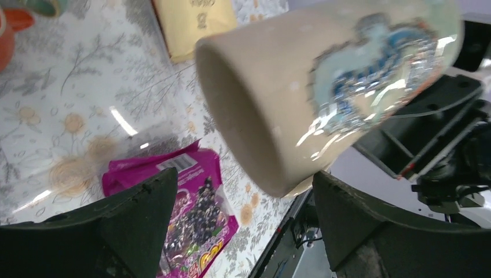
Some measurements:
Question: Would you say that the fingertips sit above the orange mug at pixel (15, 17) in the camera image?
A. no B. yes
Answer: A.

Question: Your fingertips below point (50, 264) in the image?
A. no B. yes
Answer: A.

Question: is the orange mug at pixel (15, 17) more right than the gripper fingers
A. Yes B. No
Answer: B.

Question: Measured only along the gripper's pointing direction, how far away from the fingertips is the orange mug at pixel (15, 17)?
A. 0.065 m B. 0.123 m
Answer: B.

